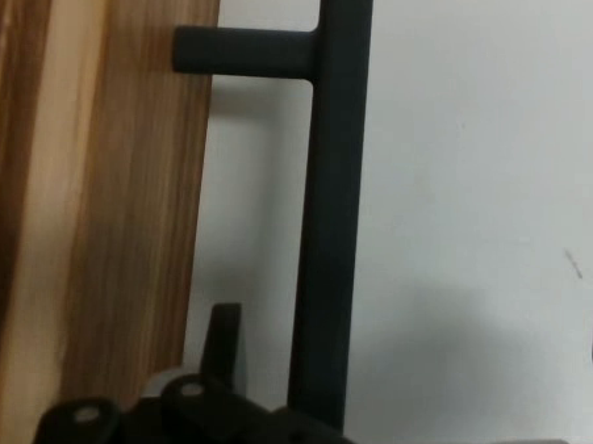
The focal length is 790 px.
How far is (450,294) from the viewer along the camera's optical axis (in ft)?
0.852

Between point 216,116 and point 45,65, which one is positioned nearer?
point 45,65

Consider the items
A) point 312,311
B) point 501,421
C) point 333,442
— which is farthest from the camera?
point 501,421

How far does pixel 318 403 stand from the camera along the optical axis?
19.6cm

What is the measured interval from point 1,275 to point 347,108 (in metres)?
0.101

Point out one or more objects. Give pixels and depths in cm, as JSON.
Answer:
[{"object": "handle", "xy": [333, 174], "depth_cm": 20.3}]

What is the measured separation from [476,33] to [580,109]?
4.4 cm

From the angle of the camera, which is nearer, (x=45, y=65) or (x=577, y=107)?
(x=45, y=65)

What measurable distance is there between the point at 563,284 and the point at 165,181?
0.132 m

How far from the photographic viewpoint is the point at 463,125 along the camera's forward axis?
27.1 cm

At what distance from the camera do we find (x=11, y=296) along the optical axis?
0.139 meters

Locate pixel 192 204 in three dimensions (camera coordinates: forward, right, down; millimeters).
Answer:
(263, -34, -6)

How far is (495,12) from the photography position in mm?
278

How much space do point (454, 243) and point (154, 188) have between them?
10.8 cm

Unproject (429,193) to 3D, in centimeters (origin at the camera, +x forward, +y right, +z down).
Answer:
(26.7, 4.5, -1.0)

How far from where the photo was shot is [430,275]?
0.858 ft

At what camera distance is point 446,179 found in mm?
268

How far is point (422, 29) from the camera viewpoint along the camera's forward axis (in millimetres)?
280
